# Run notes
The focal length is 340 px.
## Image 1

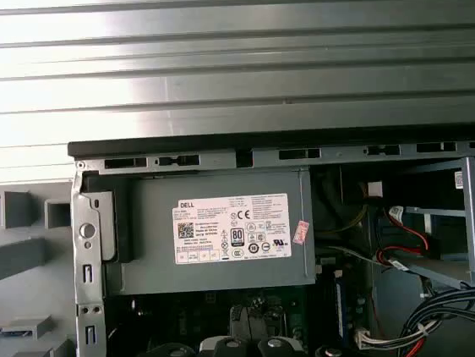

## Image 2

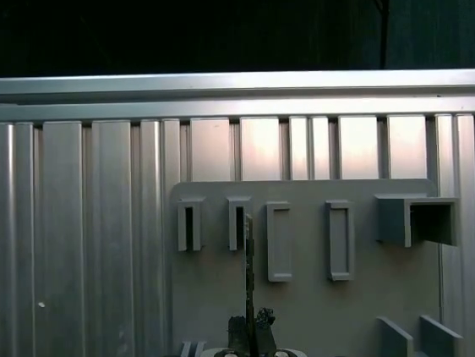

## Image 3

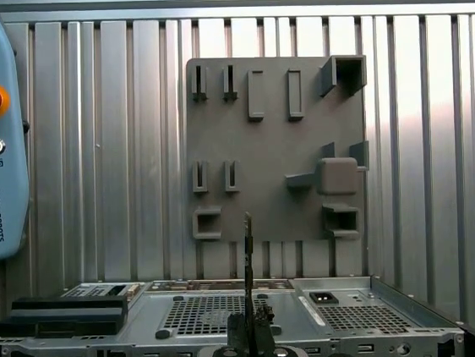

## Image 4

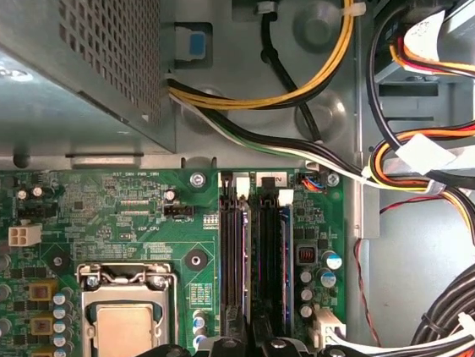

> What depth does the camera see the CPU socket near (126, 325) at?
17.1 cm.
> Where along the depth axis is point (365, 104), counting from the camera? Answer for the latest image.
19.1 cm.
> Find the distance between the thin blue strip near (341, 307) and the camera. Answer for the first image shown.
33.7 cm.
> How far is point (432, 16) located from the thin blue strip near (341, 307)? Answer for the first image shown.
35.1 cm.
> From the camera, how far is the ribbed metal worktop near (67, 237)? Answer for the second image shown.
25.9 cm.
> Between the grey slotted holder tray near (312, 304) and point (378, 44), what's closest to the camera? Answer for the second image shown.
The grey slotted holder tray near (312, 304).
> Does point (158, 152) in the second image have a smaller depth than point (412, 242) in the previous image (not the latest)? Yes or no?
Yes.
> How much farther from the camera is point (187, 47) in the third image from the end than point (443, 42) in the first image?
70.8 cm.
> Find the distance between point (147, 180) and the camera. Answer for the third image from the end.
26.5 cm.
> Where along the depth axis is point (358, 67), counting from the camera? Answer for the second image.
112.8 cm.
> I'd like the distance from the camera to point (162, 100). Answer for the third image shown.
39.9 cm.
